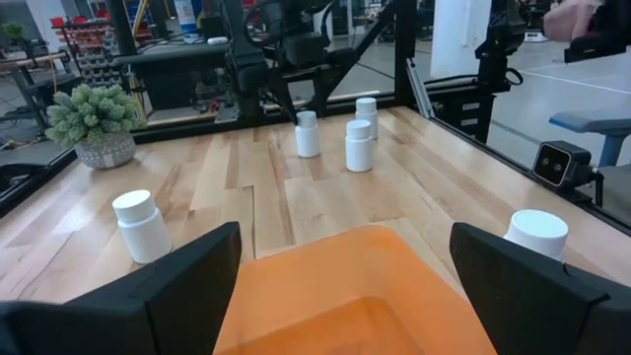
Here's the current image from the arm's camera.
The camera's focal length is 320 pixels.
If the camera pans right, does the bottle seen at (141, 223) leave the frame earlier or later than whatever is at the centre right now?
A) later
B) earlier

B)

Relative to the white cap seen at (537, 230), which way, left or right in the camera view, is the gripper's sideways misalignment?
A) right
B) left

B)

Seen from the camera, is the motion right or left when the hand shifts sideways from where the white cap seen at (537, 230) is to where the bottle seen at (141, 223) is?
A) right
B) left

B)

